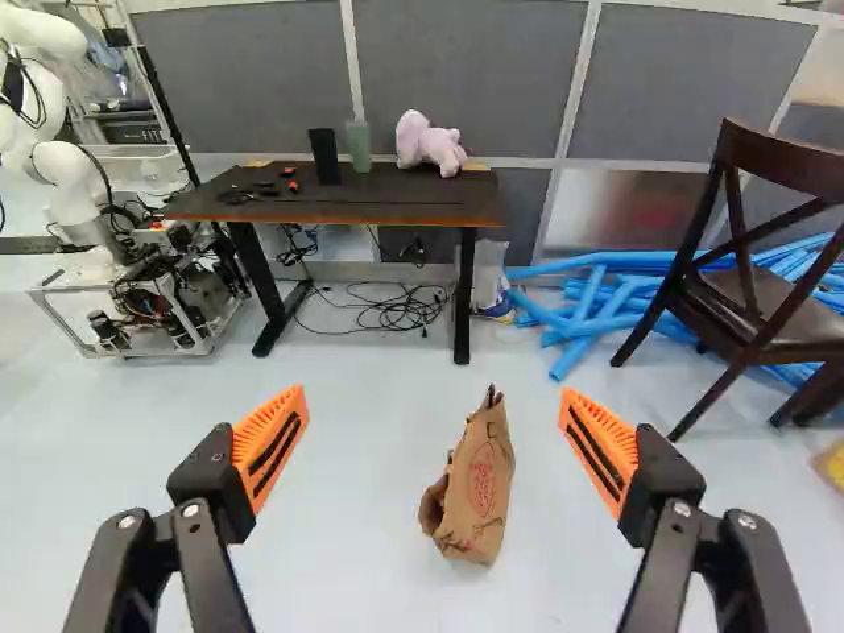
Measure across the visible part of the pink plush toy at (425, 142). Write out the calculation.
Actual size ≈ 28.1 cm
Edge pixels: (395, 136), (464, 151)
Size in the image = sqrt((464 - 395)^2 + (151 - 136)^2) = 71 px
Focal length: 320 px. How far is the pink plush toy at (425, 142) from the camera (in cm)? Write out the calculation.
Distance = focal length * actual size / size in the image = 320 * 28.1 / 71 = 126.6 cm
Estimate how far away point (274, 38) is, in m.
1.205
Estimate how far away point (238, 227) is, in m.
1.178
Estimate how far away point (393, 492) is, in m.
0.969
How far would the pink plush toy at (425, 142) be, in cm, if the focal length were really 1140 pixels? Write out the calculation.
Distance = focal length * actual size / size in the image = 1140 * 28.1 / 71 = 451.2 cm
